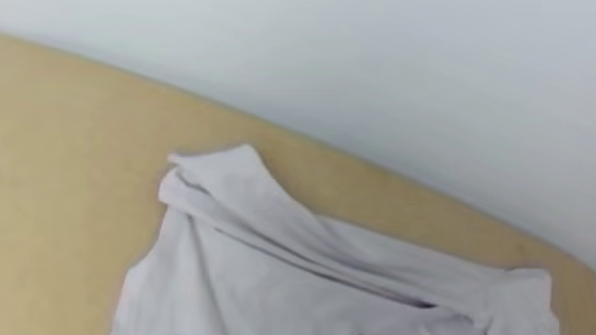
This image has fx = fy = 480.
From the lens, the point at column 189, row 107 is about 53.9 cm away.
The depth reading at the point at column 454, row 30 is 51.1 cm.
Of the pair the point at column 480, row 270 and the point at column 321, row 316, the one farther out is the point at column 480, row 270.
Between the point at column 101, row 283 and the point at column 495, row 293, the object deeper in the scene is the point at column 495, row 293.
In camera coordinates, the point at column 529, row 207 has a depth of 76.7 cm.
